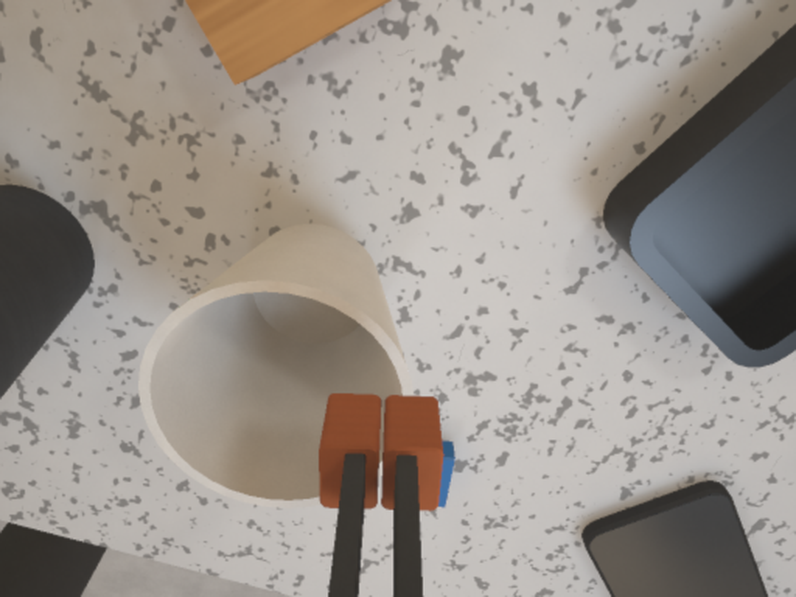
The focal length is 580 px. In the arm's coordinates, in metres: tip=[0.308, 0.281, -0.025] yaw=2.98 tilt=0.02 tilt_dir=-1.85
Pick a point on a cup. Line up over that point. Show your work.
Cup: pixel (271, 364)
Going straight down, the gripper lands at: (385, 340)
Gap right in the picture ≈ -0.042 m
Gap up in the picture ≈ -0.037 m
Picture right, in the arm's axes = (cos(yaw), sin(yaw)) = (cos(2.98), sin(2.98)) = (-0.987, 0.161)
Picture up, in the arm's axes = (-sin(yaw), cos(yaw)) = (-0.161, -0.987)
Move = gap right · picture right + gap up · picture up = -0.042 · (-0.987, 0.161) + (-0.037) · (-0.161, -0.987) = (0.047, 0.030) m
New position = tip + move = (0.308, 0.281) + (0.047, 0.030) = (0.355, 0.311) m
Distance to move = √(0.047² + 0.030²) = 0.056 m
Already lined up (within 0.02 m)? 0.056 ≥ 0.02, so no
